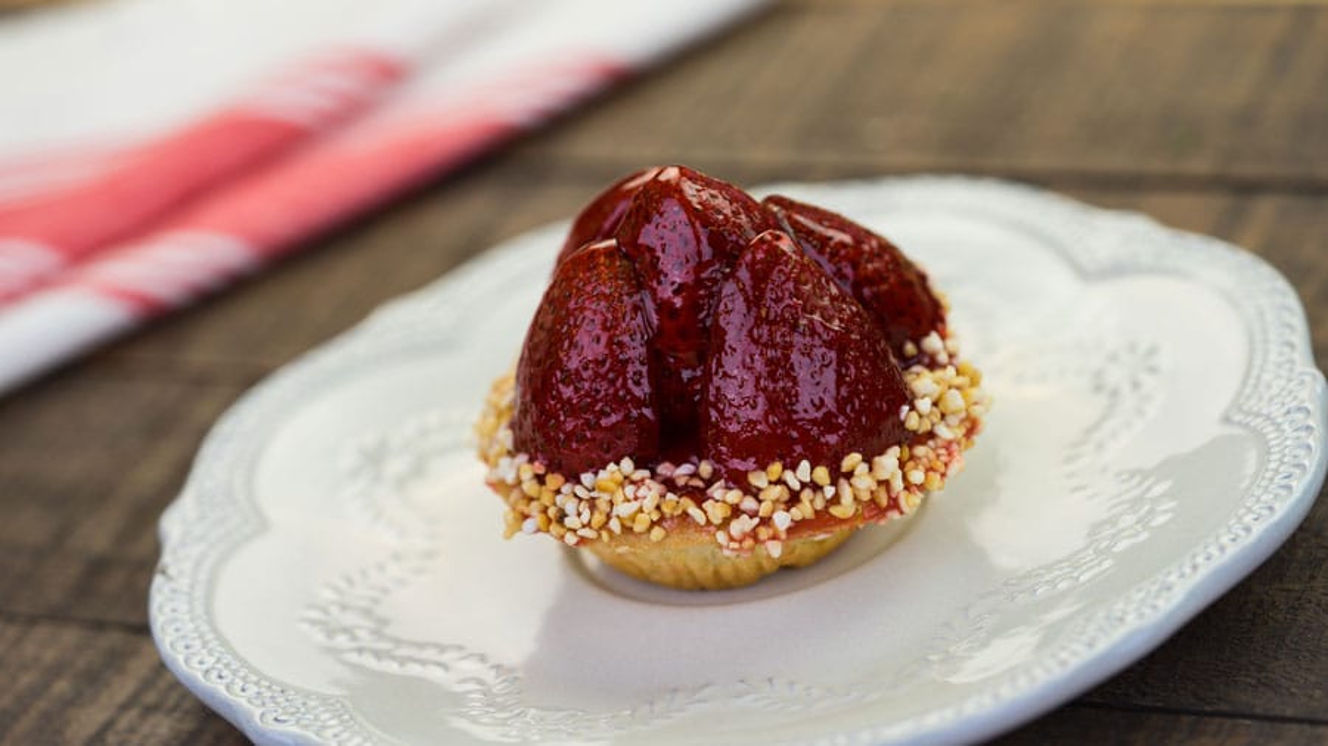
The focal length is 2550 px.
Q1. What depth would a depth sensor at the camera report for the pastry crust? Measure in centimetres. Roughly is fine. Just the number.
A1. 41

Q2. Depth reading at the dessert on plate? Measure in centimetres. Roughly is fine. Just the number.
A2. 39

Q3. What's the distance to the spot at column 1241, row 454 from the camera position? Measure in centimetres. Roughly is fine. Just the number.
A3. 39

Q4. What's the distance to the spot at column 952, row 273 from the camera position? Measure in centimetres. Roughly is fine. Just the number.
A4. 49

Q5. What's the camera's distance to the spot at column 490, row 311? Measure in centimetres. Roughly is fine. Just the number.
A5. 51

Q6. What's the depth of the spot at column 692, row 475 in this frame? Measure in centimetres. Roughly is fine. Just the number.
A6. 40

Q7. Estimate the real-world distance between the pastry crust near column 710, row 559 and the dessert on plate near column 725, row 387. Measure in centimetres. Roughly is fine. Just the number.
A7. 3

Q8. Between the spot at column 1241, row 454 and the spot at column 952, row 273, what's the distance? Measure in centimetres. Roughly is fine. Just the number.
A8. 11

